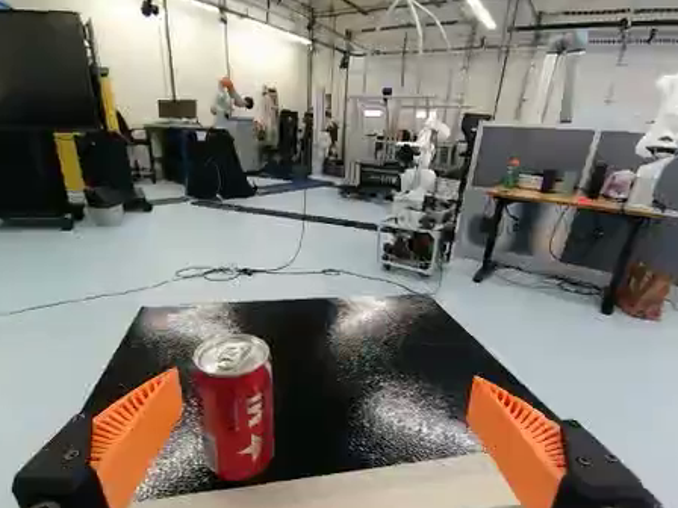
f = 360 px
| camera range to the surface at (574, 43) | 2.87 meters |
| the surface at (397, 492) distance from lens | 0.27 meters |
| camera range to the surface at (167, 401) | 0.15 meters |
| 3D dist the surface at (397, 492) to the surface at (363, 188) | 6.30 meters |
